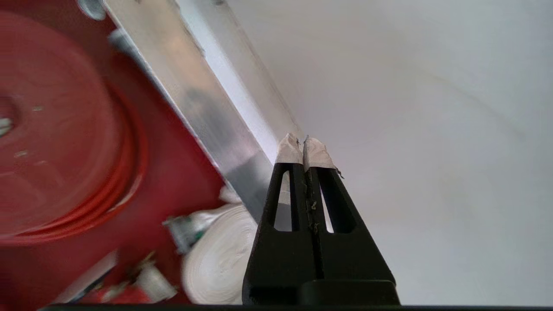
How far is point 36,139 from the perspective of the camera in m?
0.496

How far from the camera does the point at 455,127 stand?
1.033 feet

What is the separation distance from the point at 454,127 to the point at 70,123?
609 mm

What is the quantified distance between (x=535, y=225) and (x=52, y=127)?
0.740 metres

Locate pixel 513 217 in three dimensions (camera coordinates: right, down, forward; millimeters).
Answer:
(279, 74, 328)

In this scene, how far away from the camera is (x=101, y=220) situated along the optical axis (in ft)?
1.948

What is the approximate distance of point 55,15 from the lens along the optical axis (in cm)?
53.2

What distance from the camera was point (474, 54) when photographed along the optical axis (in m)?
0.267

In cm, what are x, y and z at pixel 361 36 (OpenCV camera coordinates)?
(9.6, -13.6, 32.3)

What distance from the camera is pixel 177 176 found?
686 mm

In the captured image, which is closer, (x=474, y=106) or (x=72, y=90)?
(x=474, y=106)

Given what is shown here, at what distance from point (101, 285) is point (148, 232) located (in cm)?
14.0

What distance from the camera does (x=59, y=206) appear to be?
1.702 ft

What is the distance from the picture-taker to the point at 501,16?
0.791 ft

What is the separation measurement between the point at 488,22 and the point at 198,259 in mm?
649

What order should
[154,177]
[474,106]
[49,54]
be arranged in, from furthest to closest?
1. [154,177]
2. [49,54]
3. [474,106]

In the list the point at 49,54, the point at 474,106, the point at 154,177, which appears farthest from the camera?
the point at 154,177

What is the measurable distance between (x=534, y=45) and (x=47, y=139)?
692mm

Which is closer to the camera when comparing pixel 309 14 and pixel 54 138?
pixel 309 14

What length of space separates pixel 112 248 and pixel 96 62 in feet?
1.358

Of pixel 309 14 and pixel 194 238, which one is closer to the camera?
pixel 309 14

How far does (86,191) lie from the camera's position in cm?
54.3

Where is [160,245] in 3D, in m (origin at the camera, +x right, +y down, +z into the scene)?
(-0.293, 0.226, 0.690)
